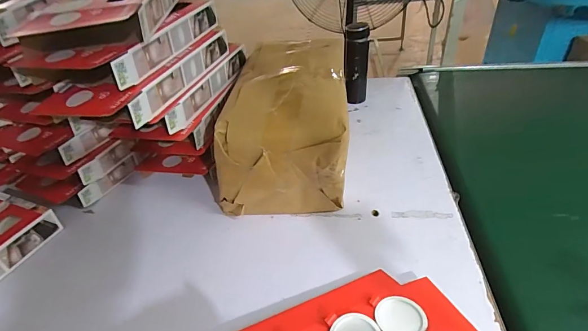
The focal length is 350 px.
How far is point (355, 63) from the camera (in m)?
1.007
